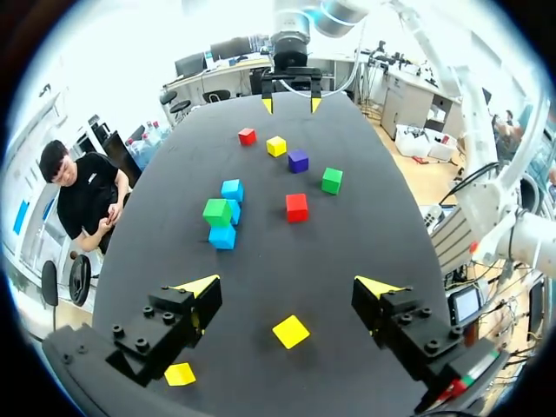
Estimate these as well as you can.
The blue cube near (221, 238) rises 1.2 inches from the table.
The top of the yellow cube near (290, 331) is 1.1 inches above the table.
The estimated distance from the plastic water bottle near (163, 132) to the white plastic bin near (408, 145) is 101.8 inches.
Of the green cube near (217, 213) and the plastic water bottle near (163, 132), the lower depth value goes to the green cube.
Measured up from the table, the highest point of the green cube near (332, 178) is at 1.2 inches.
